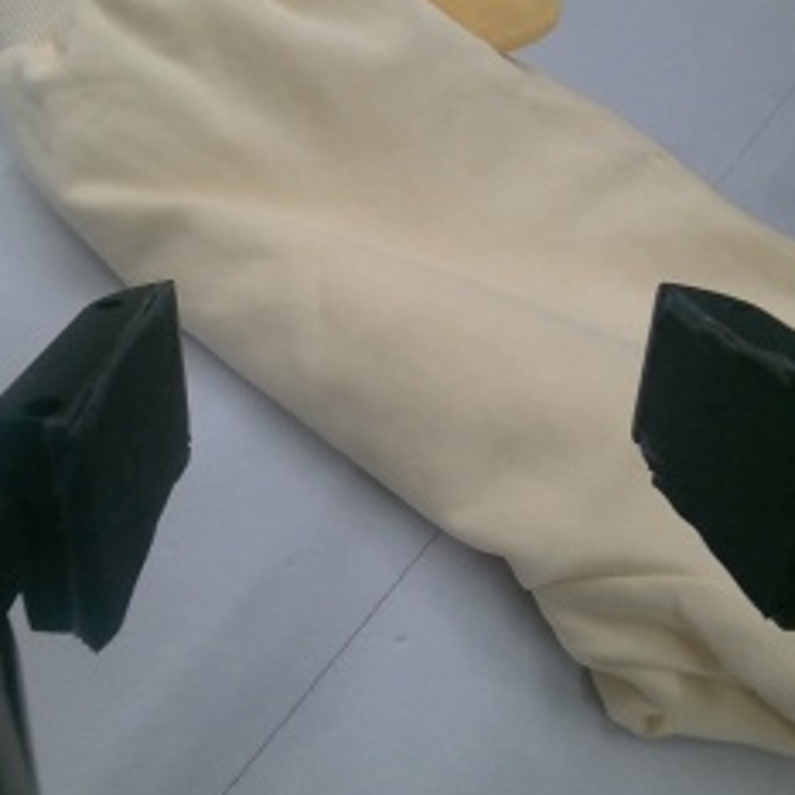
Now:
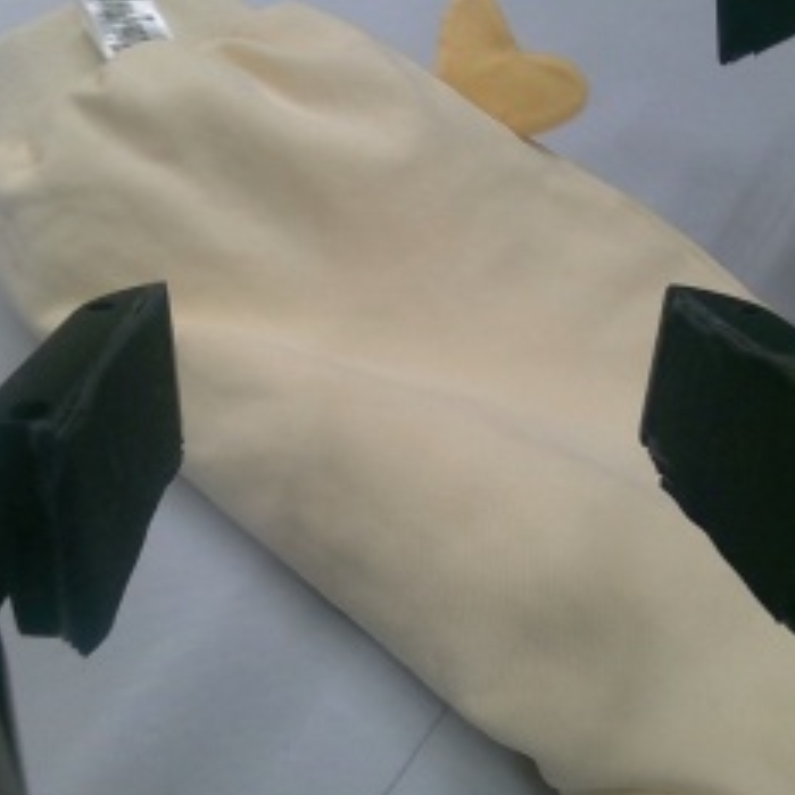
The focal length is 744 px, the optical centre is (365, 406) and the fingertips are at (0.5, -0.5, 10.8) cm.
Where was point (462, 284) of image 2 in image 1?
[447, 180]
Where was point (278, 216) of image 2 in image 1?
[279, 111]
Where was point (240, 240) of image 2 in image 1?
[245, 130]
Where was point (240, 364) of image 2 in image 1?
[247, 234]
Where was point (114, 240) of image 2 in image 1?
[132, 126]
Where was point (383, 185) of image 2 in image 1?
[373, 85]
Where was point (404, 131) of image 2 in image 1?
[392, 38]
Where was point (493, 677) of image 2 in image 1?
[472, 491]
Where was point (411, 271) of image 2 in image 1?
[400, 165]
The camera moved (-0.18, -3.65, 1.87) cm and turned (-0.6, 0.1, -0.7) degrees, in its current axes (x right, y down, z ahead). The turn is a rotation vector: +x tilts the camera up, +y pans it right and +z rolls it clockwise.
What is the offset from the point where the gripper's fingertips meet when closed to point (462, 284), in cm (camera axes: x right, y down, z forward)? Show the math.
Match in image 1: (447, 180)
Lens distortion: small
Corrected for the turn = (447, 180) rotated by (0.6, -0.1, 0.7) degrees = (449, 173)
Shift in y = 173 - 284 = -111 px
Pixels from centre = 173 - 406 = -233 px
Depth = (focal length * move down - pixels from centre * move ahead) / shift = (744 * (-3.65) - (-233) * 1.87) / (-111) = (-2715.6 - (-435.71)) / (-111) = -2279.89 / (-111) = 20.5 cm
Right of the camera = (x - centre x) * depth / focal length = (462 - 365) * 20.5 / 744 = 2.7 cm
Down from the camera = (y - centre y) * depth / focal length = (284 - 406) * 20.5 / 744 = -3.4 cm
Offset = (right, down, depth) - fingertips = (2.7, -3.4, 20.5) - (0.5, -0.5, 10.8) = (2.2, -2.9, 9.7) cm
Would closing now pinch that exact spot? no
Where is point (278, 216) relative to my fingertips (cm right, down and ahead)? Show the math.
Match in image 1: (279, 111)
Lens distortion: small
Corrected for the turn = (279, 111) rotated by (0.6, -0.1, 0.7) degrees = (281, 101)
Shift in y = 101 - 216 = -115 px
Pixels from centre = 101 - 406 = -305 px
Depth = (focal length * move down - pixels from centre * move ahead) / shift = (744 * (-3.65) - (-305) * 1.87) / (-115) = (-2715.6 - (-570.35)) / (-115) = -2145.25 / (-115) = 18.7 cm
Right of the camera = (x - centre x) * depth / focal length = (278 - 365) * 18.7 / 744 = -2.2 cm
Down from the camera = (y - centre y) * depth / focal length = (216 - 406) * 18.7 / 744 = -4.8 cm
Offset = (right, down, depth) - fingertips = (-2.2, -4.8, 18.7) - (0.5, -0.5, 10.8) = (-2.7, -4.3, 7.9) cm
Would closing now pinch that exact spot? no
